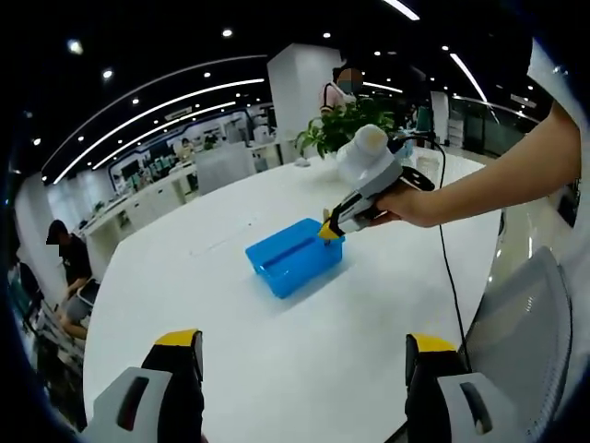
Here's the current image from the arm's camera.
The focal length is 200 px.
Say the depth of the surface at (x=459, y=147). (in inches)
150.3 in, roughly.

Can you tell how far the surface at (x=348, y=137) is from the camera (inches)?
22.3 in.

So how far is the surface at (x=348, y=137) from the surface at (x=345, y=386) (inches)?
It's about 25.4 in.

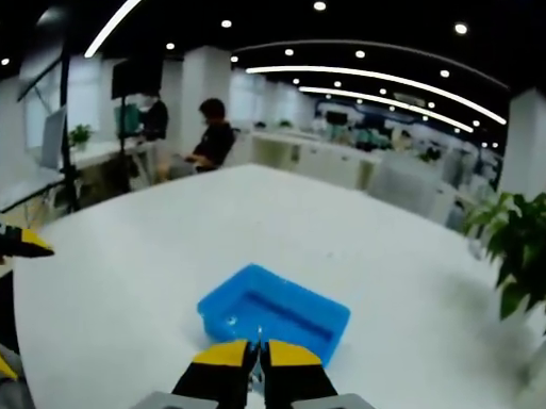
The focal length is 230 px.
Say the depth of the surface at (x=368, y=203). (in inches)
33.2 in, roughly.

Can you tell how far the surface at (x=362, y=160) is from the camera (inches)?
89.4 in.

So how far is the surface at (x=222, y=87) from the surface at (x=296, y=114) (inches)?
It's about 97.0 in.

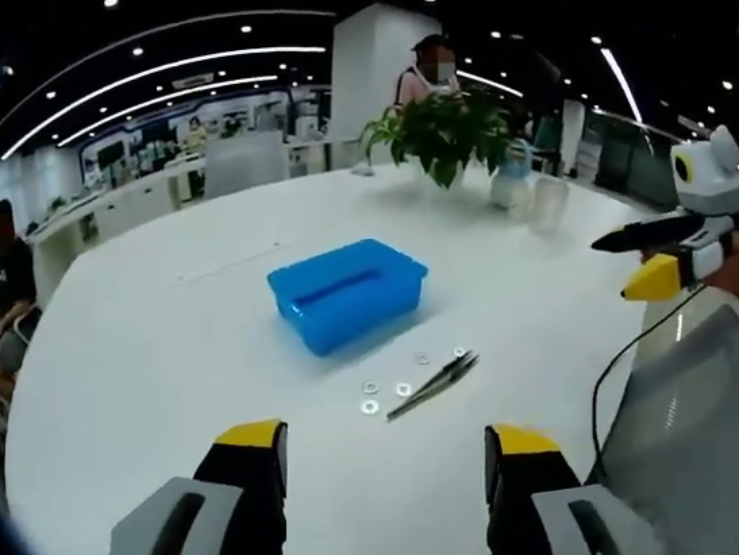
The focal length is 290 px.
Say the depth of the surface at (x=464, y=258). (in inches)
18.8 in, roughly.

Can you tell how far the surface at (x=368, y=255) is from the camera (inches)?
16.7 in.

So how far is the surface at (x=464, y=258) from the surface at (x=447, y=399) (inches)?
It's about 11.3 in.

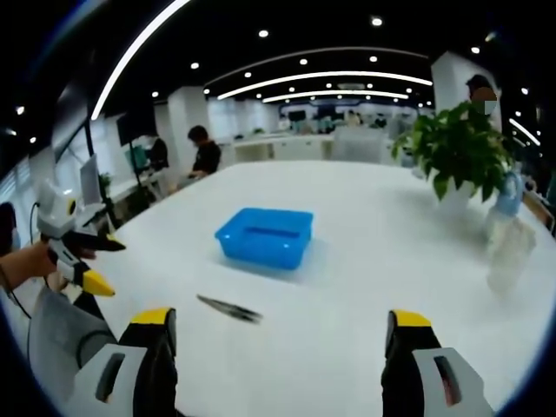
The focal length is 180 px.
Say the depth of the surface at (x=184, y=237). (in inches)
17.5 in, roughly.

Can you tell how far the surface at (x=373, y=100) is from the camera (inches)?
155.2 in.

So how far is the surface at (x=378, y=211) from the surface at (x=254, y=172) (inches)?
It's about 26.1 in.

